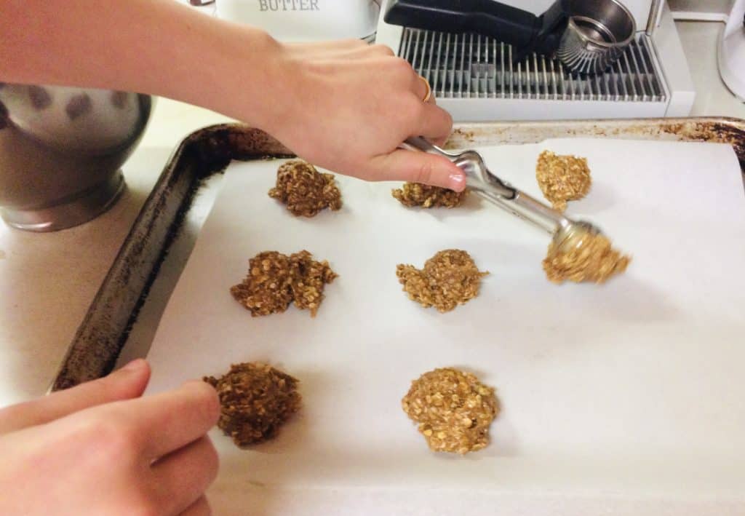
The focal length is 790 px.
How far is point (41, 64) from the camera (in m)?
0.40
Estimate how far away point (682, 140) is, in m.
0.63
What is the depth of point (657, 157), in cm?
62.1
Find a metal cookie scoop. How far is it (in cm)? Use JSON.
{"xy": [510, 196], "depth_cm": 54.1}
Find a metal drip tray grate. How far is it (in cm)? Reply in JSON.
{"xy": [526, 75], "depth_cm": 65.4}
